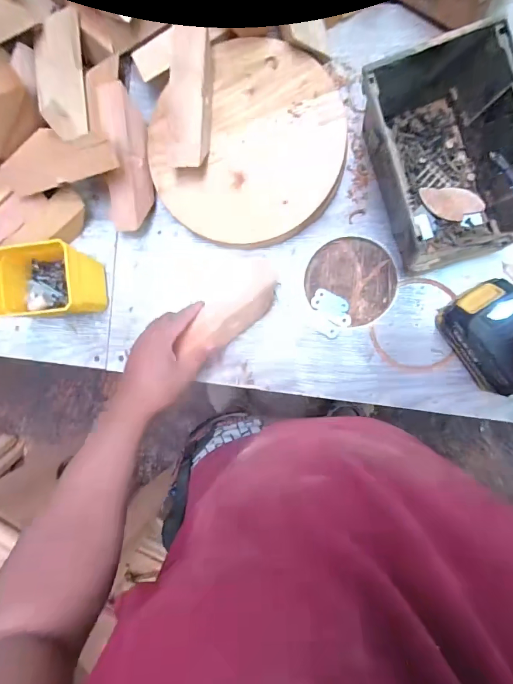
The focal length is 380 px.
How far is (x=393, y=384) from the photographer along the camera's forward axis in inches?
18.29

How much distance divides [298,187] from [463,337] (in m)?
0.251

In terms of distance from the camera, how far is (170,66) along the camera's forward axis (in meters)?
0.421

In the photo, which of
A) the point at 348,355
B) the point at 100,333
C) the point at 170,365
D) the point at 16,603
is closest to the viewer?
the point at 16,603

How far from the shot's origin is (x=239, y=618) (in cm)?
16.8

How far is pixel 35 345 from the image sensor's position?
1.742 ft

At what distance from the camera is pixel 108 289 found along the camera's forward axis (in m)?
0.520

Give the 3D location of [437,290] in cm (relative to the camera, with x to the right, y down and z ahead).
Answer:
(22.0, -6.3, 45.8)

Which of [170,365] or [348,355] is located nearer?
[170,365]

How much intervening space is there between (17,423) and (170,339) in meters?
1.404

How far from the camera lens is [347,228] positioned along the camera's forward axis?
472 millimetres

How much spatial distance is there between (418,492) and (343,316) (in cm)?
27.3

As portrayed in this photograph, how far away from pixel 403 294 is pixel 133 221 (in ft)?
1.141

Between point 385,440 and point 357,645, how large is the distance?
0.558ft

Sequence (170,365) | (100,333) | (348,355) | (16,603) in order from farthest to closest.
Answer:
1. (100,333)
2. (348,355)
3. (170,365)
4. (16,603)

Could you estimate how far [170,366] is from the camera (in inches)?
16.86

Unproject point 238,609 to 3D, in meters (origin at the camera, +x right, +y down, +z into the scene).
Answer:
(-0.008, 0.122, 0.172)

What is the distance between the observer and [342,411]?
1261 mm

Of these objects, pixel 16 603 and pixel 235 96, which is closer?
pixel 16 603

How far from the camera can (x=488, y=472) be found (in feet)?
4.050

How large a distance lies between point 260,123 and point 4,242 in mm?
363

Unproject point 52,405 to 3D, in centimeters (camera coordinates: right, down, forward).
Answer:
(-78.9, 24.5, 145.7)

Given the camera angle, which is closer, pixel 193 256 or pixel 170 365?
pixel 170 365
